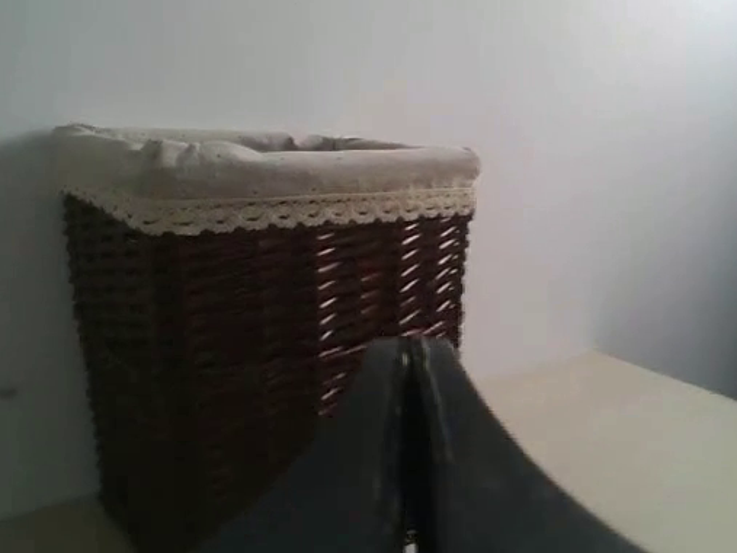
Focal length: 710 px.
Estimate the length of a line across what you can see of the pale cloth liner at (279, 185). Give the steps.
Physical size: about 35.6 cm
Edge pixels: (58, 177), (472, 192)
Apparent size = sqrt((472 - 58)^2 + (192 - 177)^2) = 414 px
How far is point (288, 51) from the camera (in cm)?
77.4
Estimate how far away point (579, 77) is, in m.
1.083
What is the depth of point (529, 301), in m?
1.089
